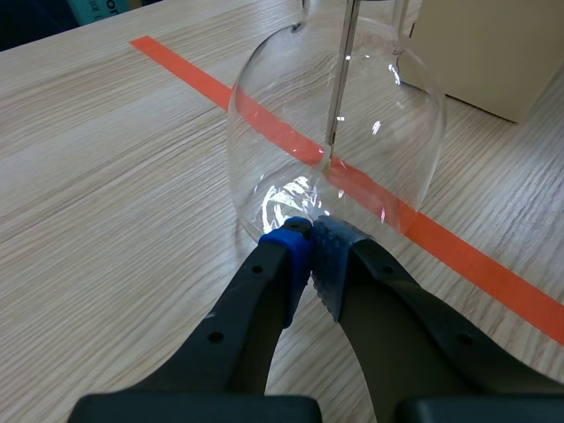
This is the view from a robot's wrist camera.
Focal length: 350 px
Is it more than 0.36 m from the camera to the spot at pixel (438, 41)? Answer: No
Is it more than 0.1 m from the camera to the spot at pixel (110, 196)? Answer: Yes
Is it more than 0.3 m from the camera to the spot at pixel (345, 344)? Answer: No
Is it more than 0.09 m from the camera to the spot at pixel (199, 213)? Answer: Yes
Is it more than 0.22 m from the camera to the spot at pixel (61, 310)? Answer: No
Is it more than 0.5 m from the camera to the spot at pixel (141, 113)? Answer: No
